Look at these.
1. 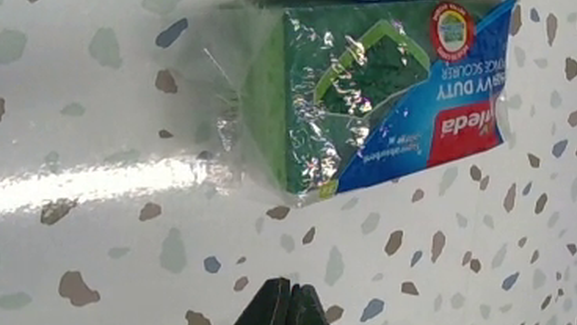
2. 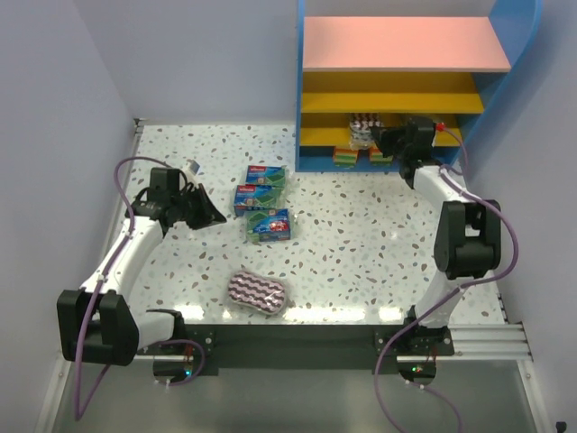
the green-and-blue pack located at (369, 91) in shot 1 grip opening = 0.070 meters
